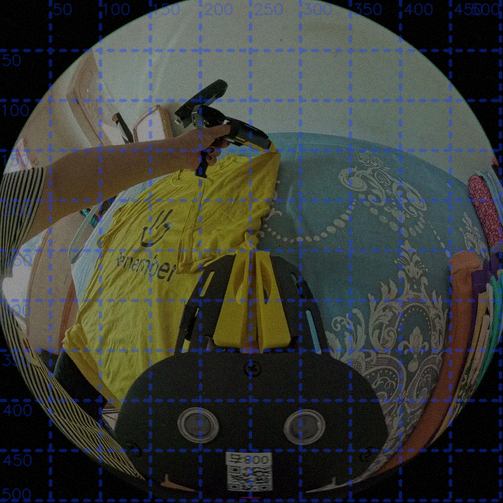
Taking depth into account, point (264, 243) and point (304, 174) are 251 millimeters apart.
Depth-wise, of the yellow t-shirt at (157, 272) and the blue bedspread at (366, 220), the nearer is the blue bedspread.
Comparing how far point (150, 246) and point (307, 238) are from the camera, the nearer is point (307, 238).
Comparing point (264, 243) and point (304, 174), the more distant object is point (304, 174).
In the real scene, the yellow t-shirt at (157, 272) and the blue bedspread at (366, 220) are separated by 481 millimeters, point to point.
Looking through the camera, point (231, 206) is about 346 millimeters away.
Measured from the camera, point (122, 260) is 383 millimeters away.
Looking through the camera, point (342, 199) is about 287 millimeters away.
